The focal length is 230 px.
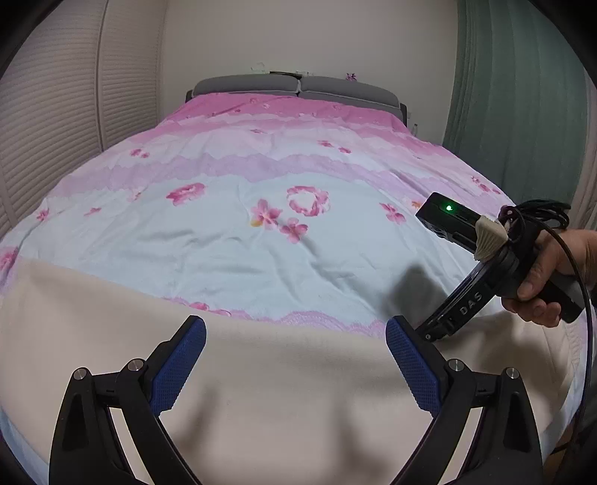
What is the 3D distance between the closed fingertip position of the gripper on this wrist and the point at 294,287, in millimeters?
124

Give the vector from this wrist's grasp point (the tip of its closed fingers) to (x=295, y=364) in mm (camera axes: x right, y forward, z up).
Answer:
(0, 40, -55)

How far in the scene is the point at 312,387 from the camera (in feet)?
0.516

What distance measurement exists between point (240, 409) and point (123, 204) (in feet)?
1.448

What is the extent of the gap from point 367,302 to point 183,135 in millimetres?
854

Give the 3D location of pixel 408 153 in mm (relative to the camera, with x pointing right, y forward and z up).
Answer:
(389, 670, 345)

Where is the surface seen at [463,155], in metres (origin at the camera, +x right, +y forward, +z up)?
(1.499, 1.508, 0.876)

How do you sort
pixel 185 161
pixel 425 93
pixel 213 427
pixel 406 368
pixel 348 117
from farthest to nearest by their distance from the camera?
pixel 425 93
pixel 348 117
pixel 185 161
pixel 213 427
pixel 406 368

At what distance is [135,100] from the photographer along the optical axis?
127.0 centimetres

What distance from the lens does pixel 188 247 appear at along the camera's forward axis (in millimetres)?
274

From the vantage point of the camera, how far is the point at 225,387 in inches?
6.00

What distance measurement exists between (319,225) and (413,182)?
1.045 feet

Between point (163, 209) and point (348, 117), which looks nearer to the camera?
point (163, 209)

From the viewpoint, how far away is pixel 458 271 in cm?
28.6

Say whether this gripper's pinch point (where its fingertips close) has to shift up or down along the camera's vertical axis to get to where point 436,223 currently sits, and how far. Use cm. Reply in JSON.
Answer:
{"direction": "up", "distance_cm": 6.0}

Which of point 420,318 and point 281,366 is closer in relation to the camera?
point 281,366

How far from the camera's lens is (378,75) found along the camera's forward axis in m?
1.564

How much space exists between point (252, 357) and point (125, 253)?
23.5 centimetres

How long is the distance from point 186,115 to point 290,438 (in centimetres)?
151.9

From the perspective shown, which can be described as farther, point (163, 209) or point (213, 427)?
point (163, 209)

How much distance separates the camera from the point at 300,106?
1.210 meters

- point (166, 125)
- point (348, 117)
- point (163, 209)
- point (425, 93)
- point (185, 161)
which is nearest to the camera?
point (163, 209)

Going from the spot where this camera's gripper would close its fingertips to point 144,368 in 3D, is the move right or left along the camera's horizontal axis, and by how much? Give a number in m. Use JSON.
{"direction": "left", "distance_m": 0.055}

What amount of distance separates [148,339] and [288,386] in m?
0.136

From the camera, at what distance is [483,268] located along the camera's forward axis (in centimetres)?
13.2

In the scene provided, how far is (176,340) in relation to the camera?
83 mm

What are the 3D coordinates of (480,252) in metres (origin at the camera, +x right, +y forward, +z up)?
(0.147, 0.139, 0.001)
